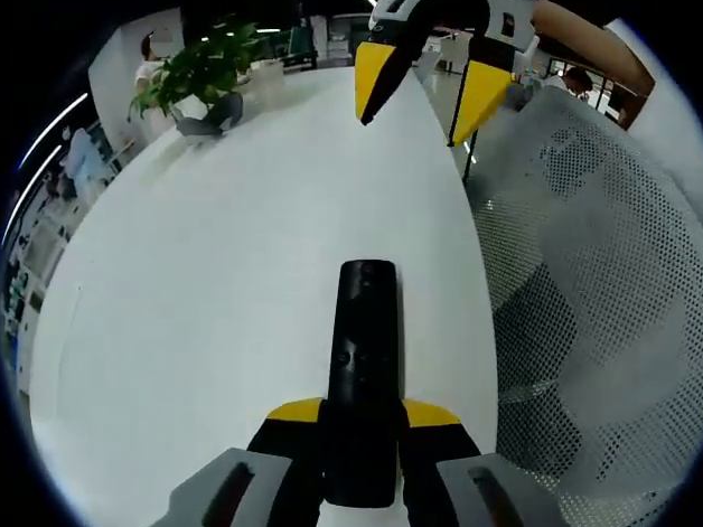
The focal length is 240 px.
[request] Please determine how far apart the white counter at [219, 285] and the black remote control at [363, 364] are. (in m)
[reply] about 0.139 meters
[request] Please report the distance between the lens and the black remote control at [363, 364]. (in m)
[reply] about 0.113 meters
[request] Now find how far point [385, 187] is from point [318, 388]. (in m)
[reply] about 0.196 meters
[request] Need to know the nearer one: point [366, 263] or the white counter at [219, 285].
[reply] point [366, 263]
